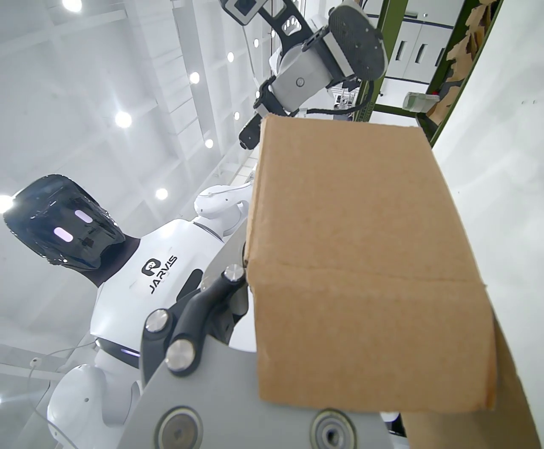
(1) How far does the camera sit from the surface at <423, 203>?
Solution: I'd say 7.0 cm.
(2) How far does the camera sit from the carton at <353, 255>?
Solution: I'd say 6.0 cm.
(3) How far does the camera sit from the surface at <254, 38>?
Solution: I'd say 517.1 cm.
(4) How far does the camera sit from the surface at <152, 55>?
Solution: I'd say 344.5 cm.
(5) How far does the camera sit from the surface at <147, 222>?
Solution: I'd say 427.6 cm.
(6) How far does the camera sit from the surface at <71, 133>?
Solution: I'd say 285.6 cm.
